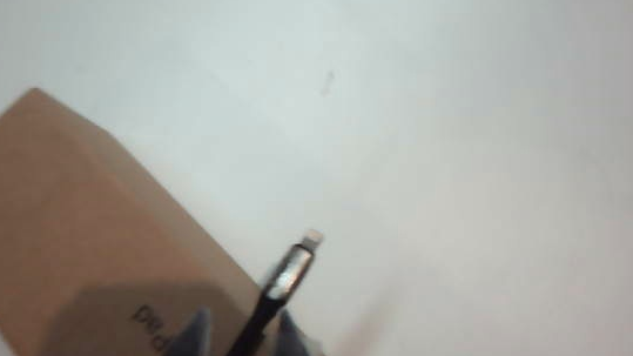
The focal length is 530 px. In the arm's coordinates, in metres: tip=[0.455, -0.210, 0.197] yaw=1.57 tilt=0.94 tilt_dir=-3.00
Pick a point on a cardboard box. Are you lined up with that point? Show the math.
Cardboard box: pixel (88, 266)
Where the gripper would land if lowered vertically: (337, 347)
Error right in the picture ≈ -0.080 m
Error up in the picture ≈ 0.024 m
Picture right, in the arm's axes = (cos(yaw), sin(yaw)) = (cos(1.57), sin(1.57)) = (0.001, 1.000)
Picture up, in the arm's axes = (-sin(yaw), cos(yaw)) = (-1.000, 0.001)
Move = error right · picture right + error up · picture up = -0.080 · (0.001, 1.000) + 0.024 · (-1.000, 0.001) = (-0.024, -0.080) m
Target = tip + move = (0.455, -0.210) + (-0.024, -0.080) = (0.431, -0.290) m
Length of the move = √((-0.024)² + (-0.080)²) = 0.084 m
Lined up (within 0.02 m)? 0.084 ≥ 0.02, so no
